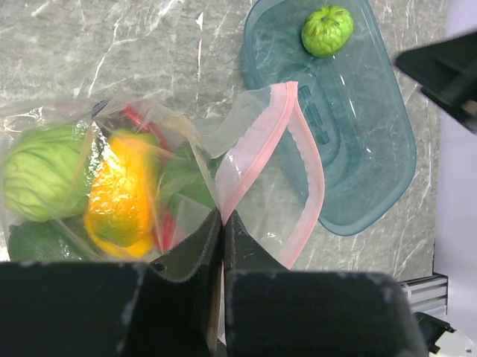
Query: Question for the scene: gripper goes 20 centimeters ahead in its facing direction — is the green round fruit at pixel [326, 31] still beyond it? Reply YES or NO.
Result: YES
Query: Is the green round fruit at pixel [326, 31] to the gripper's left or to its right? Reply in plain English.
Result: Compared with the jaws, the green round fruit at pixel [326, 31] is off to the right.
